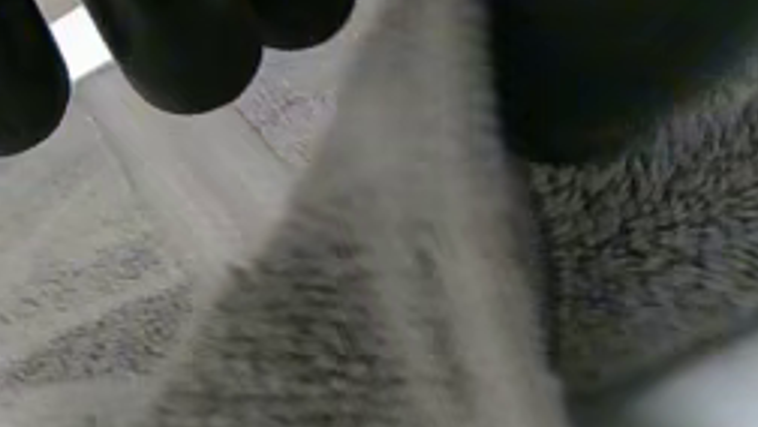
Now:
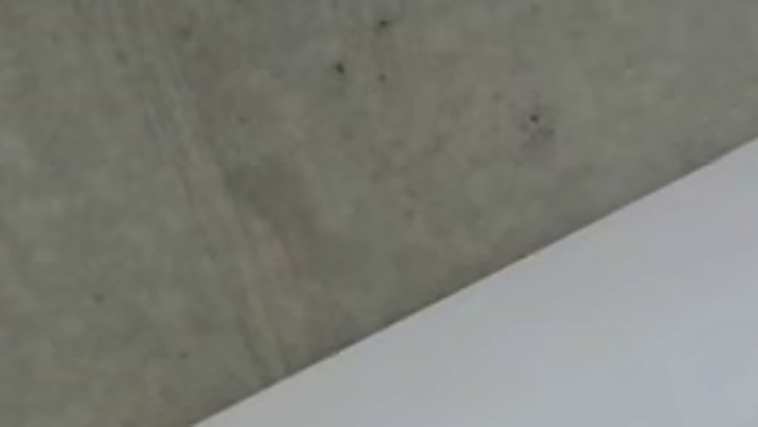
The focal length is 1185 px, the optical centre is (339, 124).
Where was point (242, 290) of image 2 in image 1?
out of view
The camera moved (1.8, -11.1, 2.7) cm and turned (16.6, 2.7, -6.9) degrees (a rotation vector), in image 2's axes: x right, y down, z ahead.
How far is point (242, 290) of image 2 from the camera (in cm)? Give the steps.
Same point in image 1: out of view, so can't triangulate
Depth by eye ≈ 66.3 cm
